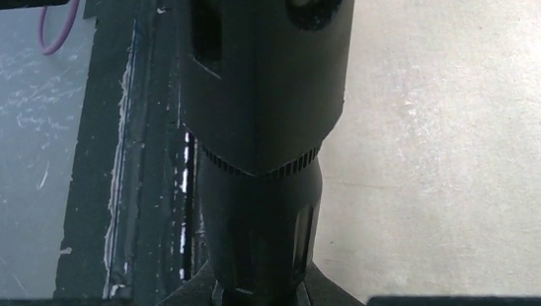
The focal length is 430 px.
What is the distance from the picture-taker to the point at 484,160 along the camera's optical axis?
263mm

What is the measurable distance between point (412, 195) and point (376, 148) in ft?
0.13

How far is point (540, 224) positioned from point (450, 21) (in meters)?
0.15

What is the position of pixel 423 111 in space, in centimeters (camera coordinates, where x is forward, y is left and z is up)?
(28.7, -10.2, 2.8)

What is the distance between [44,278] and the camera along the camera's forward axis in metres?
0.34

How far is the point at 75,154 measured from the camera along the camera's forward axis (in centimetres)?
37.3

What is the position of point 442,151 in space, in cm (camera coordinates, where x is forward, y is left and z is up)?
(27.4, -11.0, 0.1)

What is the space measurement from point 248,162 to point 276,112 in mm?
10

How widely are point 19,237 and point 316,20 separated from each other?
0.38 metres

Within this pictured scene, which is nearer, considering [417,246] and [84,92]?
[417,246]

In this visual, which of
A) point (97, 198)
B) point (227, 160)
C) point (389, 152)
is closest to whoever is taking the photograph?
point (227, 160)

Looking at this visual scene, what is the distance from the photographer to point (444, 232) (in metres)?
0.26

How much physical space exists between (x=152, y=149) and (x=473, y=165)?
0.24m

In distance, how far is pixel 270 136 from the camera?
6.8cm

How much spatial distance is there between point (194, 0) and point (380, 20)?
292 mm

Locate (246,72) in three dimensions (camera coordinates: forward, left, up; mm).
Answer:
(61, 3, 12)

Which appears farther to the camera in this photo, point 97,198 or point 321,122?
point 97,198

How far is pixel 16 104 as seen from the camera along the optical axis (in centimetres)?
42.4

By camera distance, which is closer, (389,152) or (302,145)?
(302,145)

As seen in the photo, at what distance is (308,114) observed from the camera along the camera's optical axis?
0.07 meters

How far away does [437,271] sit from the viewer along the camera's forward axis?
25.0 centimetres

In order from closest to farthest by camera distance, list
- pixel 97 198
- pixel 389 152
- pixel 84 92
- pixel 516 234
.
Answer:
pixel 516 234
pixel 389 152
pixel 97 198
pixel 84 92

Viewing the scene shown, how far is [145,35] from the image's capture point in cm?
39.9
